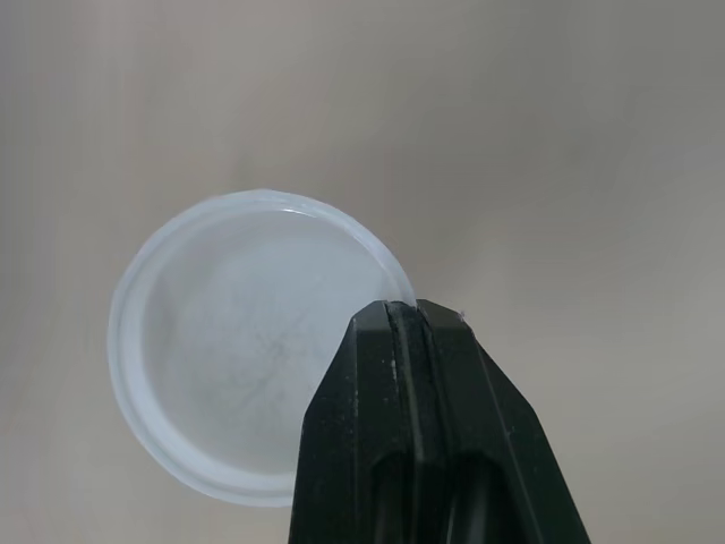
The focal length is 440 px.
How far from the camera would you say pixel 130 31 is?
119mm

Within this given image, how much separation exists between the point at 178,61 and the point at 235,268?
0.199 feet

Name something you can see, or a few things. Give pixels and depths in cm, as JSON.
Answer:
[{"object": "lid", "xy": [244, 346], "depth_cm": 11.0}]

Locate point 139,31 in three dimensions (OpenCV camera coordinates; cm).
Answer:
(-6.1, -6.6, 11.9)

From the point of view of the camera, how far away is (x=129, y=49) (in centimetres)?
11.9

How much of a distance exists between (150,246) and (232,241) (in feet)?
0.06

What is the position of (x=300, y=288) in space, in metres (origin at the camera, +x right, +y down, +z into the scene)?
(-0.016, 0.004, 0.110)

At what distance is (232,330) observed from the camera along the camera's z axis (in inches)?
4.31

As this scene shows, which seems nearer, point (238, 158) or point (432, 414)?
point (432, 414)

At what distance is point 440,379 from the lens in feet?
0.21

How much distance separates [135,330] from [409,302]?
65 mm

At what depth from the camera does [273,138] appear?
117mm

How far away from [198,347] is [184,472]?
2.9 centimetres

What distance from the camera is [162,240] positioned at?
0.340 ft

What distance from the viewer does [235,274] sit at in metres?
0.11

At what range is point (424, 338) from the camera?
0.07 metres
